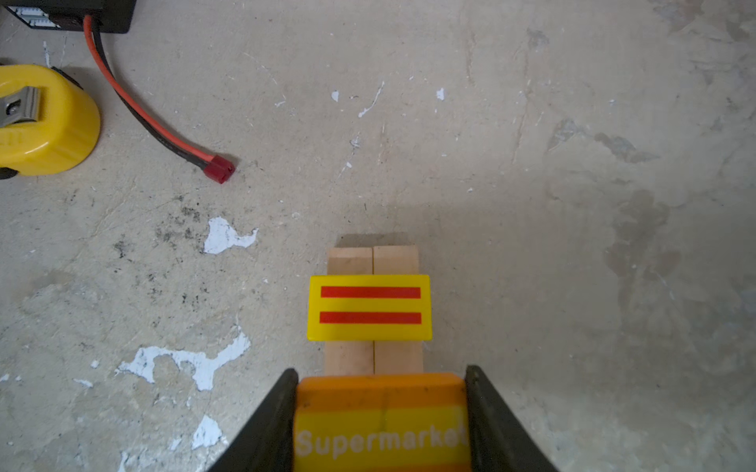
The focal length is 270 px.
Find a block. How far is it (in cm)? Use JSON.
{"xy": [369, 307], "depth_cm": 12.5}
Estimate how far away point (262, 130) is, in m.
0.173
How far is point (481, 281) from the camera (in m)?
0.157
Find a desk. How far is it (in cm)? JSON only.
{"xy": [532, 122], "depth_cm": 18.0}
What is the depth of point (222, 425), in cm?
13.9
